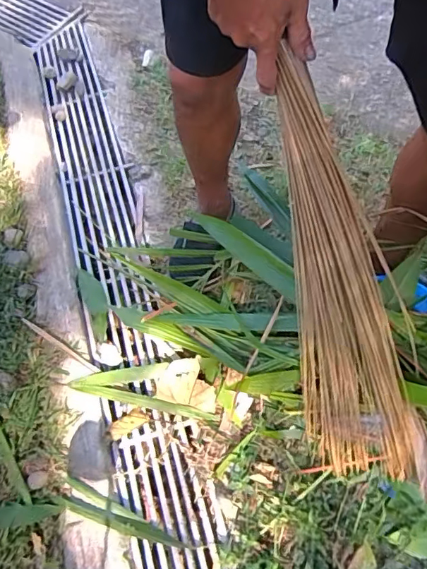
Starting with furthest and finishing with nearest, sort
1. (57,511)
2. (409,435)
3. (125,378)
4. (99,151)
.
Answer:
1. (99,151)
2. (125,378)
3. (57,511)
4. (409,435)

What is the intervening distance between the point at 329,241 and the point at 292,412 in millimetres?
363

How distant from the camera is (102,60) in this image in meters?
1.414

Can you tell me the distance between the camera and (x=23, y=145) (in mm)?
1219

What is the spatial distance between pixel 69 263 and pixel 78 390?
28.9 centimetres

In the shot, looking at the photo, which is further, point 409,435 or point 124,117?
point 124,117

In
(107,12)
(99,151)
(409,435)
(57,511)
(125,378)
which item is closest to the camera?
(409,435)

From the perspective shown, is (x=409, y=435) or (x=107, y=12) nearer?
(x=409, y=435)

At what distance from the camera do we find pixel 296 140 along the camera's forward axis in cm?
57.2

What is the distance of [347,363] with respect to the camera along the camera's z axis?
733 millimetres

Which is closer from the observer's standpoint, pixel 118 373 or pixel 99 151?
pixel 118 373

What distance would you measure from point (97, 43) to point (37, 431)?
112.3cm

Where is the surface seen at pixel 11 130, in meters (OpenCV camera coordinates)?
(-0.522, -0.397, 1.244)

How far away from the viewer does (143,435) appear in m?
0.925

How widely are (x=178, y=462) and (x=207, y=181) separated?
0.528 m

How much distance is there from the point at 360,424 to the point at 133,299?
51.8 centimetres

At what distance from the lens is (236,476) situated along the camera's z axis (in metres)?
0.862

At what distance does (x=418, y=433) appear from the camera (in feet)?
2.382

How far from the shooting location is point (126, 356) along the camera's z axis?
1.001 meters

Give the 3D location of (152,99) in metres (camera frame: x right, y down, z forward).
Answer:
(-0.167, -0.501, 1.313)

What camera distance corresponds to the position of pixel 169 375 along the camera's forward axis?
93.1 cm

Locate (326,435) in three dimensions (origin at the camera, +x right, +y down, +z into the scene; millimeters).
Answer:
(182, 246, 814)

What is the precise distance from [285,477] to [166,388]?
261 millimetres
